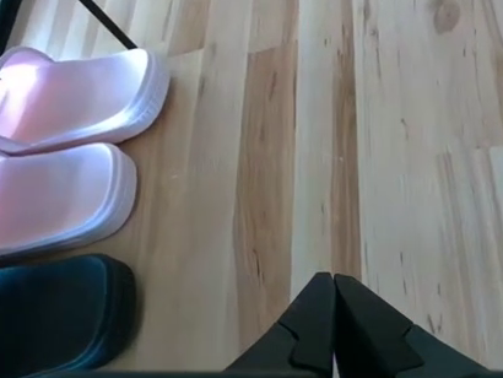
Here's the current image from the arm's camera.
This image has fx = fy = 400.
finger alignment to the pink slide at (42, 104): Left: 244 mm / up: 36 mm.
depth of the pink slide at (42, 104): 352 mm.
